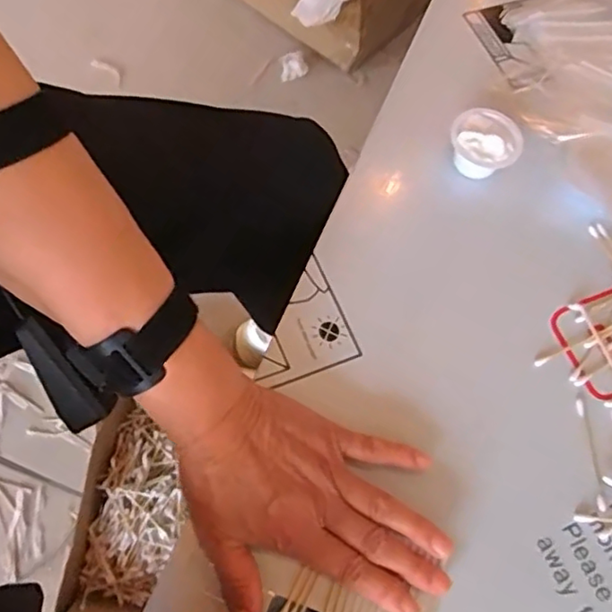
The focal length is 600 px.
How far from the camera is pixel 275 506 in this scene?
1.079 feet

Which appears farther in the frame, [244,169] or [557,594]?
[244,169]

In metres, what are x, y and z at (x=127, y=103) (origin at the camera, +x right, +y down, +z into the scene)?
(-0.127, -0.145, 0.427)

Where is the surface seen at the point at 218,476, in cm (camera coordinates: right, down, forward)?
(-4.8, 9.3, 32.6)

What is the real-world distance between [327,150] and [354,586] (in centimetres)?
30.4

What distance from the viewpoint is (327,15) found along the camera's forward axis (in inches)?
39.00

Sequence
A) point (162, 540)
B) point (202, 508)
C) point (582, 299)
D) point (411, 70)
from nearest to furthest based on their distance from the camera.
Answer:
point (202, 508) < point (582, 299) < point (411, 70) < point (162, 540)

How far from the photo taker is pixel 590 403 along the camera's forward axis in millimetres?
402

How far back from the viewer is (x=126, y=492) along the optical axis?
73.5cm

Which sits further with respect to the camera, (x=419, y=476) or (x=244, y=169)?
(x=244, y=169)

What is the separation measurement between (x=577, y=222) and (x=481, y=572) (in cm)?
26.5

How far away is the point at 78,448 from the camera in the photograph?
798 mm

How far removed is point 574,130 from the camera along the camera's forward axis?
0.485 m

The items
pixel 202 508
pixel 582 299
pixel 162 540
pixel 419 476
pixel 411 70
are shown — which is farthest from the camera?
pixel 162 540

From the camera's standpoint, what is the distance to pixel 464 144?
44.7 cm

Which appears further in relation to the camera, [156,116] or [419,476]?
[156,116]

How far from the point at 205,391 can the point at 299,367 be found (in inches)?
3.43

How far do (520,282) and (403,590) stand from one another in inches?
8.88

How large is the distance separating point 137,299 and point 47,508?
57.3 centimetres

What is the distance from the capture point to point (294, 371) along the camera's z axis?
395 millimetres

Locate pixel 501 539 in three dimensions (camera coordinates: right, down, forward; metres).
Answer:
(0.119, 0.142, 0.363)

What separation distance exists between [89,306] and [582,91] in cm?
44.2

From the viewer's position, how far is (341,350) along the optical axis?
1.324 feet
